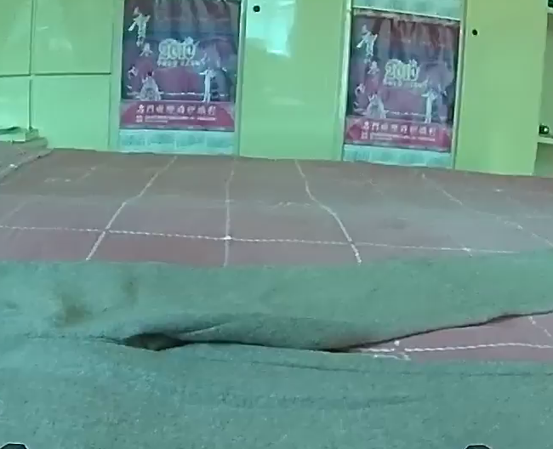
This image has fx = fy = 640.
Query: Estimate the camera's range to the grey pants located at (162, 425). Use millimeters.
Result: 350 millimeters
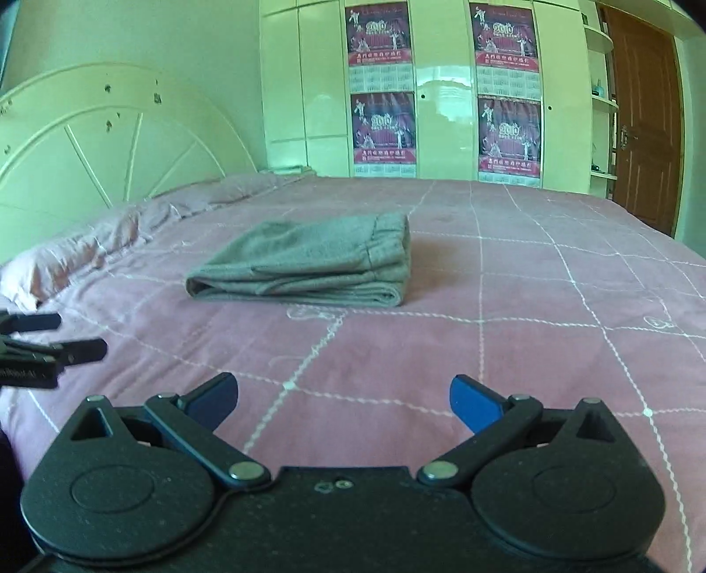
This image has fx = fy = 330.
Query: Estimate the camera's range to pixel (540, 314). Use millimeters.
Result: 346 millimeters
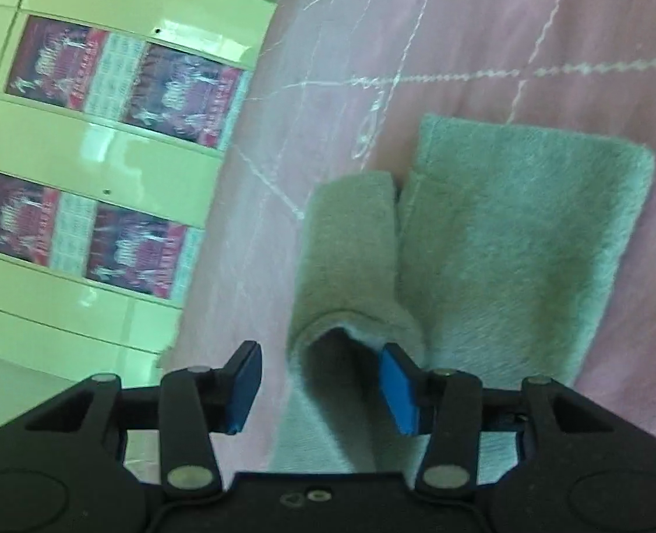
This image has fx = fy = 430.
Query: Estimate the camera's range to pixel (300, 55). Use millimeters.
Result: 592 millimeters
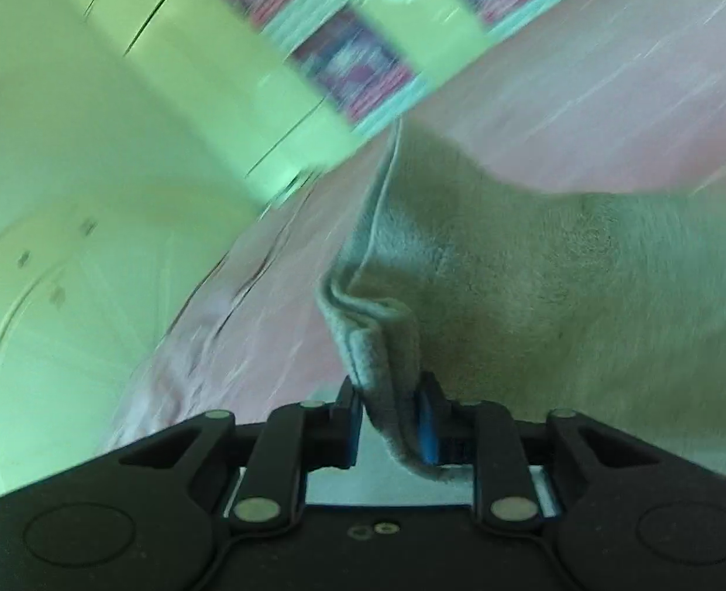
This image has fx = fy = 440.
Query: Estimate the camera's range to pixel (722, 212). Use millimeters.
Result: 183 millimeters
